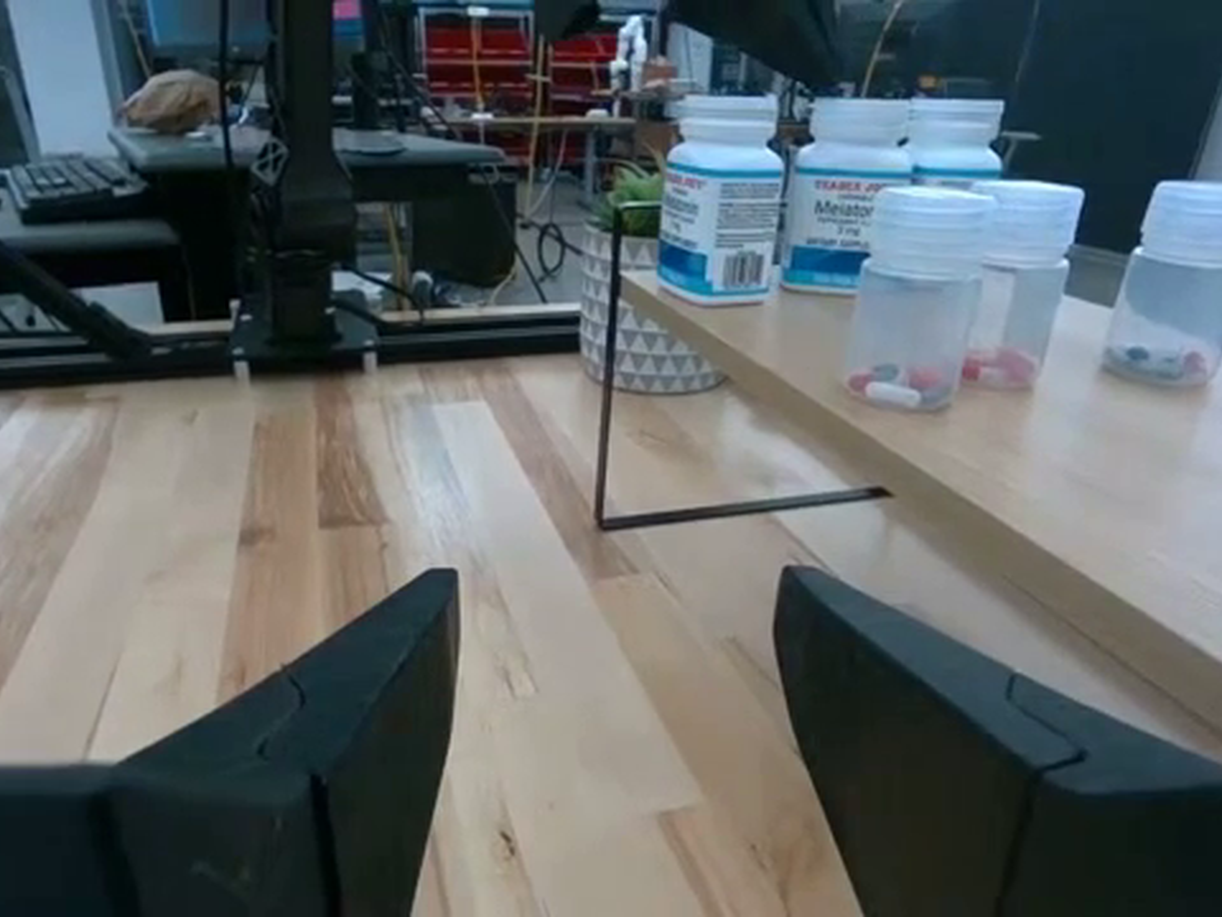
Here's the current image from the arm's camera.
After a left-right flip of the image, is the labelled bottle at [724, 169] to the left or right of the small translucent bottle at [922, 268]?
right

A box must be placed so both the labelled bottle at [724, 169] and the small translucent bottle at [922, 268] are to its right in the image. Which one should it sit just beside, the small translucent bottle at [922, 268] or the labelled bottle at [724, 169]?
the labelled bottle

